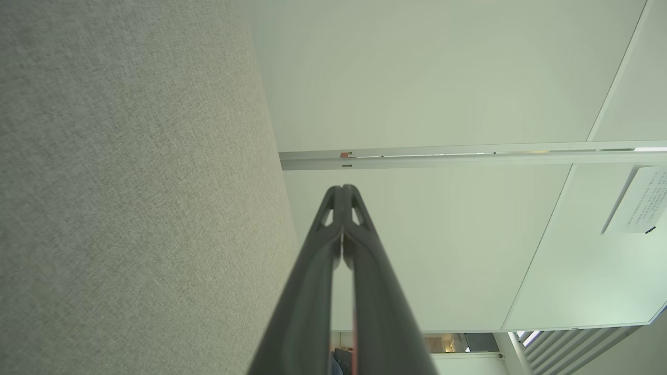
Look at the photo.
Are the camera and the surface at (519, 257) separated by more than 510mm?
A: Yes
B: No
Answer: A: Yes
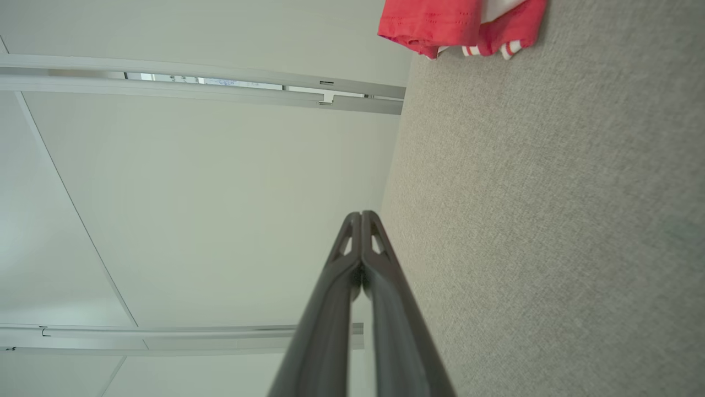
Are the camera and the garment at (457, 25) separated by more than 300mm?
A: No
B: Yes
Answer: A: No
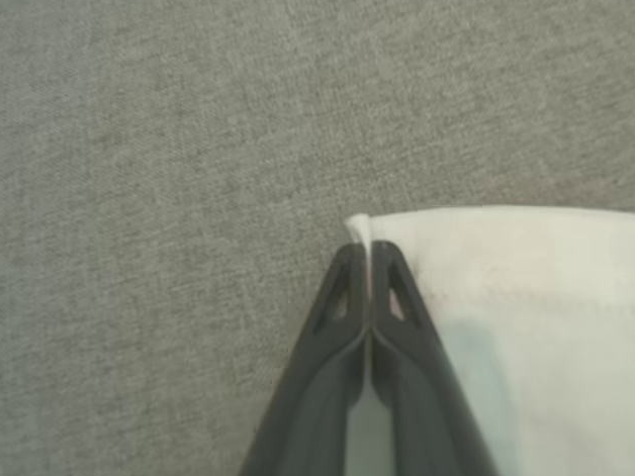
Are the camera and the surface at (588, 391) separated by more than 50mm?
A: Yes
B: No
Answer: A: Yes
